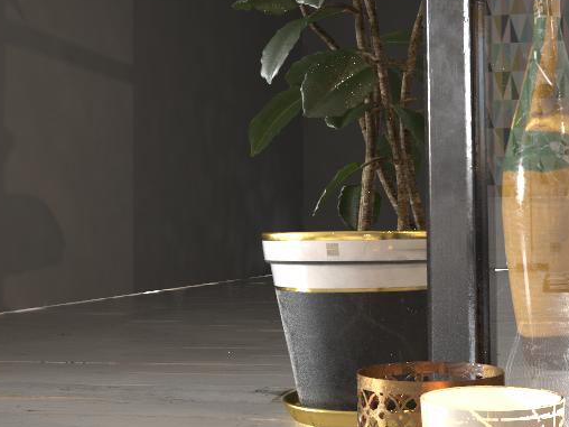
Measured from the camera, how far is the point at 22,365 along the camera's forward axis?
2346mm

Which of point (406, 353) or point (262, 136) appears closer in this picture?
point (406, 353)

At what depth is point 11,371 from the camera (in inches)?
88.5

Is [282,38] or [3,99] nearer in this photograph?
[282,38]

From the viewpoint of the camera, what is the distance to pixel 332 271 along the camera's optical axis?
4.82 feet

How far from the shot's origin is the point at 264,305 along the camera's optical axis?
165 inches

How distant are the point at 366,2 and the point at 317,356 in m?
0.56

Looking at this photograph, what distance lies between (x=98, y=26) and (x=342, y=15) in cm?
376

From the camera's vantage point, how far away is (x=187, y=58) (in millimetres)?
5919

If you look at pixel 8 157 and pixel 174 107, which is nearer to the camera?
pixel 8 157

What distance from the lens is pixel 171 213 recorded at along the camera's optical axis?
5668 millimetres

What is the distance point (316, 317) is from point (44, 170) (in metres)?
3.08

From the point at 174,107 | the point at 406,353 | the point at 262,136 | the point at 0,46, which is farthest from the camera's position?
the point at 174,107

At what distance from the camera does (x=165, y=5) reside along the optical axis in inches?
221

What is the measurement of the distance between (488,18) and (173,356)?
162 cm

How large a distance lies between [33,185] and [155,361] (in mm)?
2108

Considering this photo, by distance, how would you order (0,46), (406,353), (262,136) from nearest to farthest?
(406,353), (262,136), (0,46)

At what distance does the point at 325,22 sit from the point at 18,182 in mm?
4604

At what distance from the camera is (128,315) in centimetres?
380

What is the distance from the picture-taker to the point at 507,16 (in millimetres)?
965

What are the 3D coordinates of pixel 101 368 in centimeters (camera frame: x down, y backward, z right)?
(34, -227, -41)

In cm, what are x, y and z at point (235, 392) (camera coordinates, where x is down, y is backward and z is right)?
(33, -186, -9)

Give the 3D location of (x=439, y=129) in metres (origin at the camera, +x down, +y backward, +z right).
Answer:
(-0.09, -1.05, 0.17)
